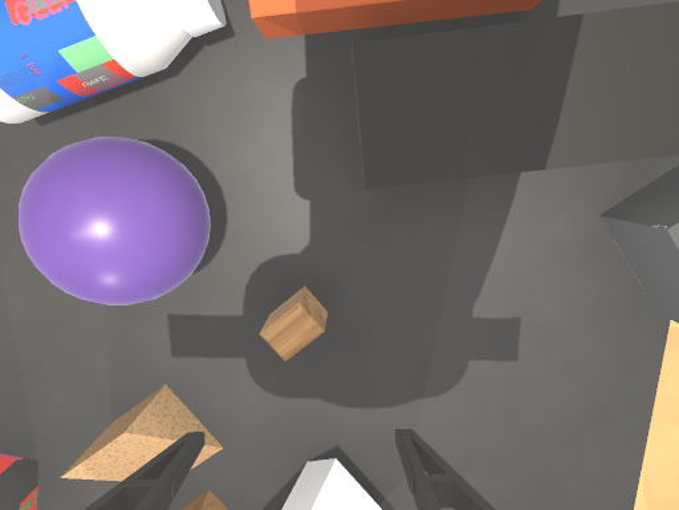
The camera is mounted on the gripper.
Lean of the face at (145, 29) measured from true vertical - 40°
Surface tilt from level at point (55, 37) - 23°
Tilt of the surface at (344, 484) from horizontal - 60°
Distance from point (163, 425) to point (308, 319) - 96 millimeters
